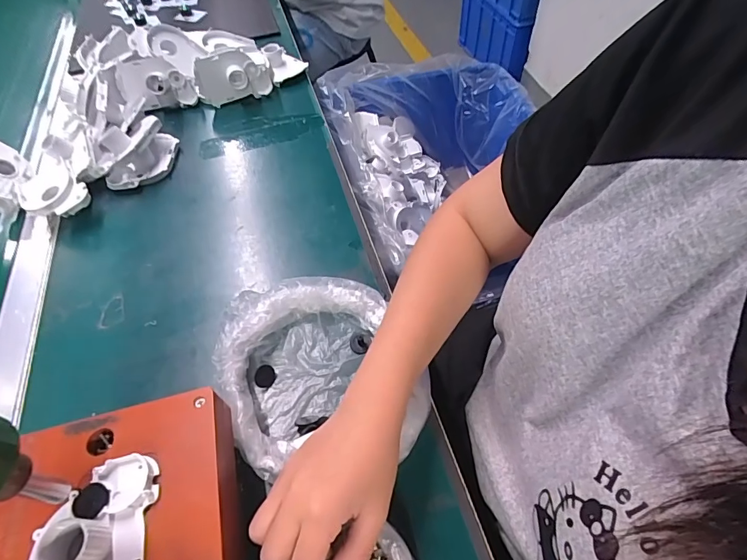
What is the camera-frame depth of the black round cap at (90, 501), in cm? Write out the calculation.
Opposite edges: (73, 500), (109, 500)
Actual span across the view ~ 2.2 cm
Span in pixels = 109 - 73 = 36 px
Focal length ~ 420 px
Depth = focal length * actual span / span in pixels = 420 * 2.2 / 36 = 25.7 cm
